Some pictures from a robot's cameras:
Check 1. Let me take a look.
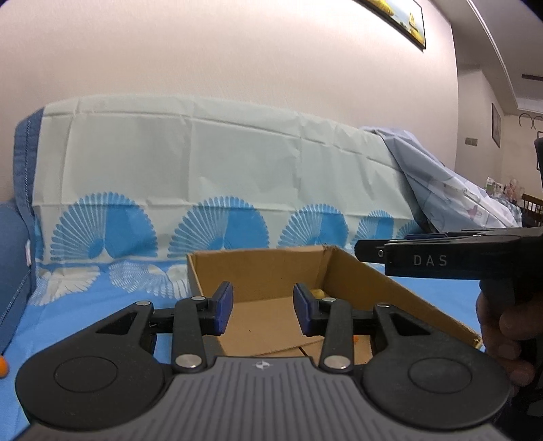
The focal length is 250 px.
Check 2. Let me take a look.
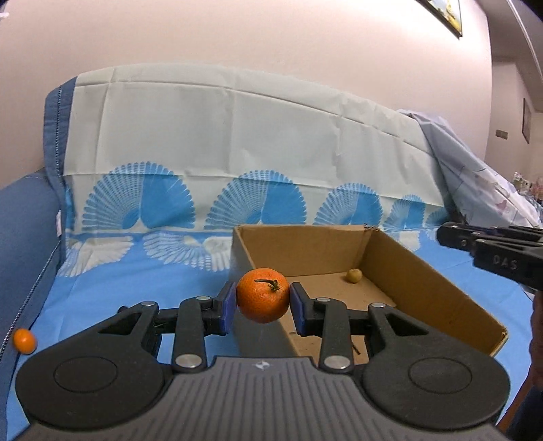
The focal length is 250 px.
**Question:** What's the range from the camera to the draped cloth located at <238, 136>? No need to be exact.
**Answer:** About 578 millimetres.

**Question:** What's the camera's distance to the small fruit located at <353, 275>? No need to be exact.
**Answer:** Depth: 456 millimetres.

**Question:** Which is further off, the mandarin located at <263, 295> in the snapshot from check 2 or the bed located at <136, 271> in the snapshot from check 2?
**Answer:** I'd go with the bed.

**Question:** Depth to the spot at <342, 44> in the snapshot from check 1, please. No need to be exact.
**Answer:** Roughly 868 millimetres.

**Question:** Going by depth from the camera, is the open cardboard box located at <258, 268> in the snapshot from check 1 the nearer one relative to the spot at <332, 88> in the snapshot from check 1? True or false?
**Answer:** True.

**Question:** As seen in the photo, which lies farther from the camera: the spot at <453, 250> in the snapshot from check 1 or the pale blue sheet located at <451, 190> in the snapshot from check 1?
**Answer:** The pale blue sheet located at <451, 190> in the snapshot from check 1 is farther.

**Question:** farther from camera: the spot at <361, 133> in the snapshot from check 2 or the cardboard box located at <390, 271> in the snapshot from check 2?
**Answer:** I'd go with the spot at <361, 133> in the snapshot from check 2.

